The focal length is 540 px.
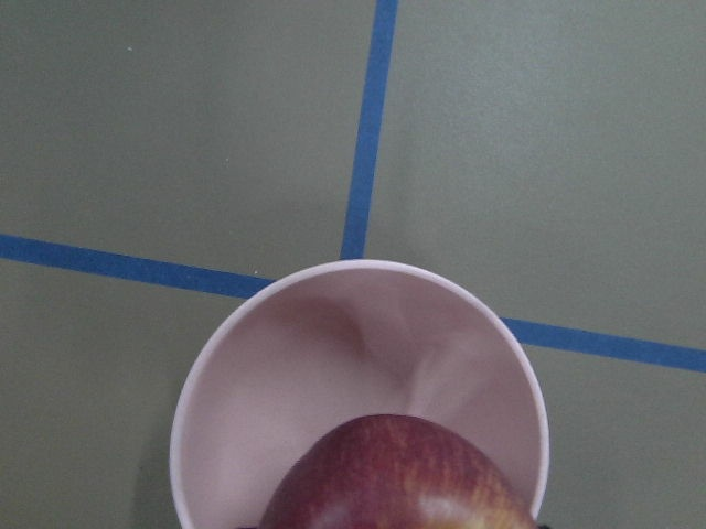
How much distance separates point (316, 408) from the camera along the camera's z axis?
215 mm

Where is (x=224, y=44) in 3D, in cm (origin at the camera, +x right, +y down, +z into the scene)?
(-7.7, -9.7, 23.7)

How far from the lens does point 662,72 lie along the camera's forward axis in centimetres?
25.6

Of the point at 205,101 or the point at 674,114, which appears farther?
the point at 674,114

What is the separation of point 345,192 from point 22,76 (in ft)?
0.477

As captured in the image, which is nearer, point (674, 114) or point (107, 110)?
point (107, 110)

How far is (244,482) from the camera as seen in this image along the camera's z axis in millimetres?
195

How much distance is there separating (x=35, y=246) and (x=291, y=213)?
4.15 inches

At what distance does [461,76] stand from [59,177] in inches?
7.07

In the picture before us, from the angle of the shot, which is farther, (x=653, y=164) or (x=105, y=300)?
(x=653, y=164)

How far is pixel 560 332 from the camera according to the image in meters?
0.239

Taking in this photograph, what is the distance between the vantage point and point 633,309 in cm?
24.3

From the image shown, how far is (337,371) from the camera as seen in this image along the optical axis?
0.218m

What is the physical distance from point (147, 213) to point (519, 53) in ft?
0.593

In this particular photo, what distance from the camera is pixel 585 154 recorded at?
24.9cm

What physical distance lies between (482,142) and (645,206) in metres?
0.082

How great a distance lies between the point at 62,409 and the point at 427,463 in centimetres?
16.1

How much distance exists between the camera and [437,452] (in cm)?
14.8

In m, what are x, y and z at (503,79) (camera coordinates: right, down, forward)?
(0.048, -0.085, 0.248)

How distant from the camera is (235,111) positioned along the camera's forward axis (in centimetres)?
23.5

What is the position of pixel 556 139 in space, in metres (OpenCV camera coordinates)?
(0.072, -0.058, 0.248)
